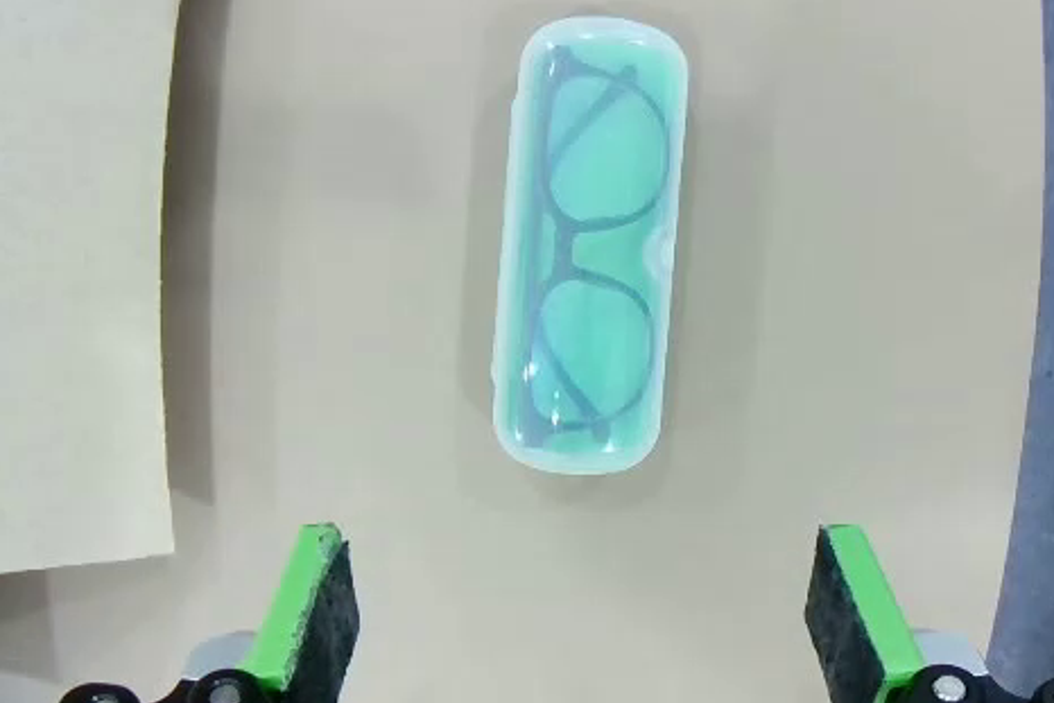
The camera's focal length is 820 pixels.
Would a ruler show the case seen at (593, 245) as wider than 4.5 cm? Yes
The case seen at (593, 245): how long? Approx. 16.4 cm
